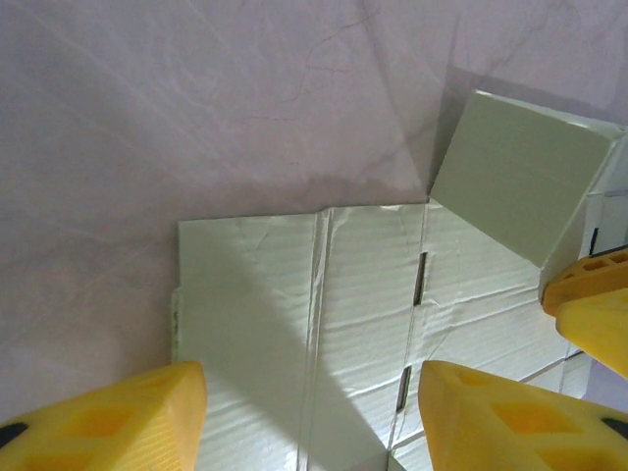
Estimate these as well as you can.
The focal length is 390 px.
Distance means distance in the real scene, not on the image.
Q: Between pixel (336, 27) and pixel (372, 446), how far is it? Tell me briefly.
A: 14.1 cm
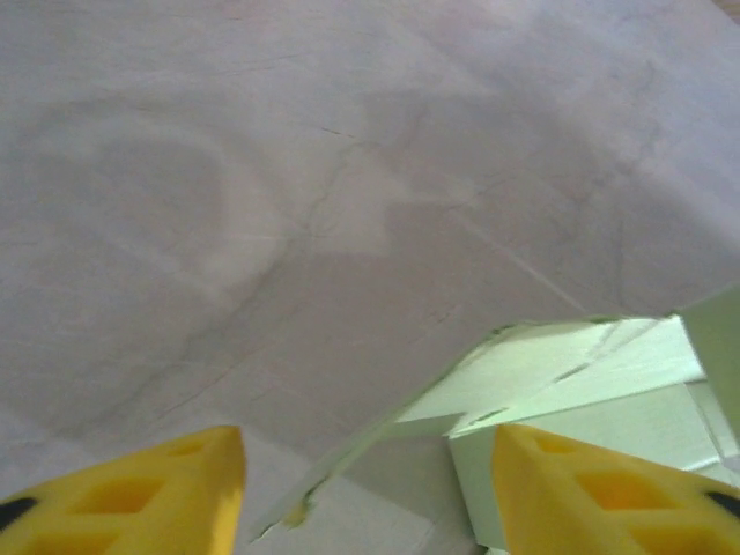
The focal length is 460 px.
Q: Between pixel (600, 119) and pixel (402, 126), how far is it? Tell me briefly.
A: 17.3 cm
